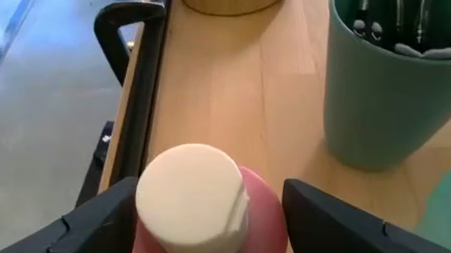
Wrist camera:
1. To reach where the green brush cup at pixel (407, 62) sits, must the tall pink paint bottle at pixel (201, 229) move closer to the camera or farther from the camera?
Farther
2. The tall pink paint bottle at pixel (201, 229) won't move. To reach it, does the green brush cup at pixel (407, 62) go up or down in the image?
Down
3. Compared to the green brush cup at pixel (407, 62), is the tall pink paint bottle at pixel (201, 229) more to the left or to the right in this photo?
Left
